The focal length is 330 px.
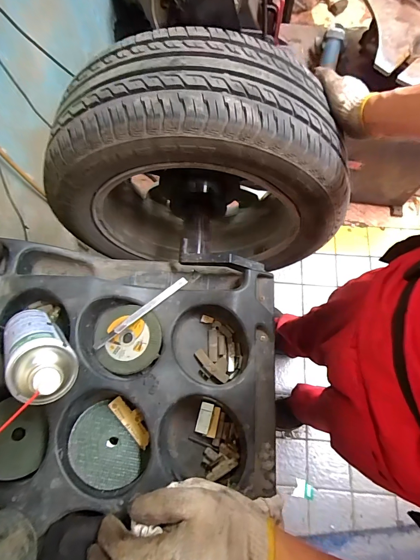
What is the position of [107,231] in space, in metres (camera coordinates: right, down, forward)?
(-0.234, -0.110, 0.744)

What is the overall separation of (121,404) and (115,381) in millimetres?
50

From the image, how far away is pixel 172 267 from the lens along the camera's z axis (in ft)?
1.83

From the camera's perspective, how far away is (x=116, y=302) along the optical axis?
48.3 cm

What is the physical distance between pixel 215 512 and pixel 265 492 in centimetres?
11.6

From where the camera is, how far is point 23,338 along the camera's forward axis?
0.34 meters

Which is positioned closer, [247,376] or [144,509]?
[144,509]

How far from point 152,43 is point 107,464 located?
1.893ft

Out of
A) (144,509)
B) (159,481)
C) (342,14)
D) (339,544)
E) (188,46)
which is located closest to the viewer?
(144,509)

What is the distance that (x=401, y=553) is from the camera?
3.441 feet

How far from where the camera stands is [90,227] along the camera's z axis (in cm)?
72.8

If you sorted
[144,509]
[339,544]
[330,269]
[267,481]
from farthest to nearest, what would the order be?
[330,269]
[339,544]
[267,481]
[144,509]

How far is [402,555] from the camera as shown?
104.2cm

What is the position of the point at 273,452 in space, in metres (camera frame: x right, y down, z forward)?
(0.083, 0.227, 0.430)

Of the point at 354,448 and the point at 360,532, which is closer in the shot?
the point at 354,448

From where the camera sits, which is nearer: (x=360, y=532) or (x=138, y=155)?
(x=138, y=155)

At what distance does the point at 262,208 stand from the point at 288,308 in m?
0.66

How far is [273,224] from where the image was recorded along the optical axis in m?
0.79

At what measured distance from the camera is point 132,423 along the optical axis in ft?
1.42

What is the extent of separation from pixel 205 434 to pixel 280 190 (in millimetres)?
401

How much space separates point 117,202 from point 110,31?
1.64 metres

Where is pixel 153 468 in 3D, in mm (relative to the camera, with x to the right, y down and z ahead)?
(-66, 217, 378)

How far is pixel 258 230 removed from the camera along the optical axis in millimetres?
833
